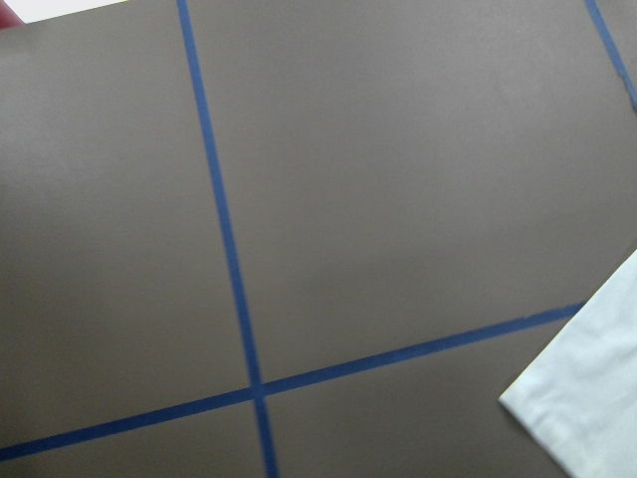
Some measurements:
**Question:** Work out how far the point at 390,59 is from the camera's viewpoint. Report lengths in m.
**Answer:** Somewhere near 0.45 metres.

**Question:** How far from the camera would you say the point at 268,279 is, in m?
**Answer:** It's 0.40 metres away.

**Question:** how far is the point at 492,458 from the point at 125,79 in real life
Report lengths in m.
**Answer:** Roughly 0.47 metres in a straight line.

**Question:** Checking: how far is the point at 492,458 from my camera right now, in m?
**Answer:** Estimated at 0.37 metres.

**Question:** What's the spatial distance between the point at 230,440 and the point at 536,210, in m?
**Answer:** 0.33 metres or so.

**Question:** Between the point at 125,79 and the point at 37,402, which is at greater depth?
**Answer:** That would be the point at 125,79.

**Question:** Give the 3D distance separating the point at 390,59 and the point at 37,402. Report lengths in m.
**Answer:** Straight line: 0.44 metres.

